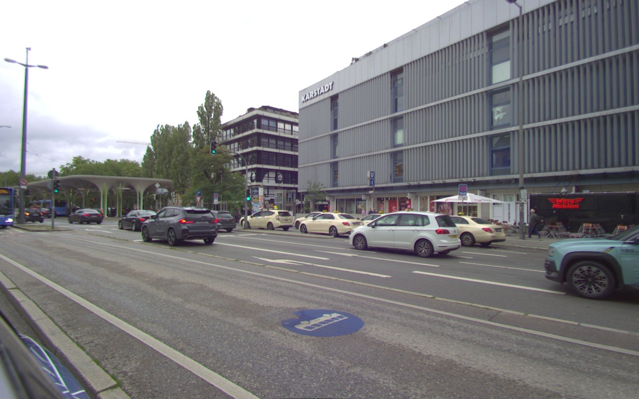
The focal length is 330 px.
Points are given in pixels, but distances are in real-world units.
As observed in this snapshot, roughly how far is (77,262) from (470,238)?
11.6 m

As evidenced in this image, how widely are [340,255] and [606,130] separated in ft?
79.7

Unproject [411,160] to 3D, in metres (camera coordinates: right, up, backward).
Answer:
(10.69, 4.07, -36.46)

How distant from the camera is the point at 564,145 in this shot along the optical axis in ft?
82.5

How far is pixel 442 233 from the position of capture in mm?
10916

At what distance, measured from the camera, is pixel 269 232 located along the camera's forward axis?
23.9m

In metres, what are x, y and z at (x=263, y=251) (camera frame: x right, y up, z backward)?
(-1.95, -1.97, -12.63)

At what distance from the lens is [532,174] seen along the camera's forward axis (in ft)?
87.7

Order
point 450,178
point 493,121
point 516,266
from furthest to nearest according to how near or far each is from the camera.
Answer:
1. point 450,178
2. point 493,121
3. point 516,266

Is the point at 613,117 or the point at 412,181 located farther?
the point at 412,181

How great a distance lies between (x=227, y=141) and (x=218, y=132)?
3.66m

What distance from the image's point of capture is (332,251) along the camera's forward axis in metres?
13.2

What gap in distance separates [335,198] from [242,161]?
2629 centimetres

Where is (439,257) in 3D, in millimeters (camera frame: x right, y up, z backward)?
(4120, -1891, -10932)

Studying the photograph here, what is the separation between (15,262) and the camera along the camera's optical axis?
28.3 ft

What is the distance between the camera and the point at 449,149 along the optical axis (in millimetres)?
33380

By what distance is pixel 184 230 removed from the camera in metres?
12.6

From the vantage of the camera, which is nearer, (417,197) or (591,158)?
(591,158)

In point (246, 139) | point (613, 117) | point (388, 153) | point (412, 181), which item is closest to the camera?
point (613, 117)

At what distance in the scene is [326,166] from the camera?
48.4m

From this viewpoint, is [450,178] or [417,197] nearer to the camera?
[450,178]

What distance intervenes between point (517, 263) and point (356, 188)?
3283 centimetres

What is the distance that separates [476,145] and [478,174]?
2.58 m
